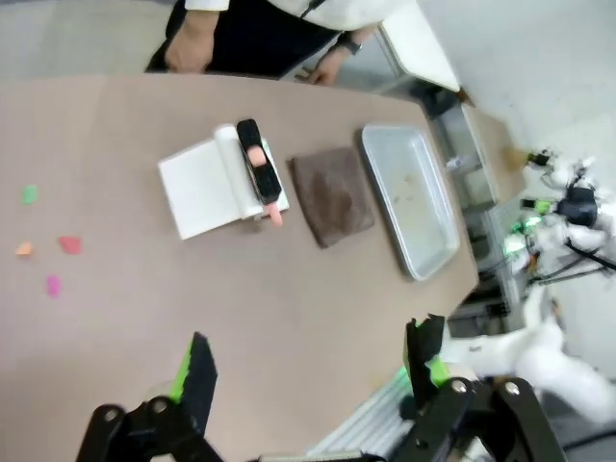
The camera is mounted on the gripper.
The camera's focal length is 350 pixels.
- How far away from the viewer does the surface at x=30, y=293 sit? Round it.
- The camera is 27 cm from the surface at x=30, y=293.
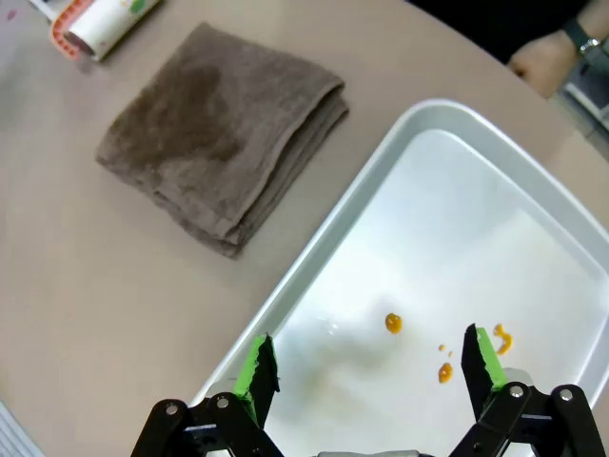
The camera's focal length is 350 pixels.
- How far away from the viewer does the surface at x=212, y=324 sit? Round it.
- The camera is 24 cm from the surface at x=212, y=324.
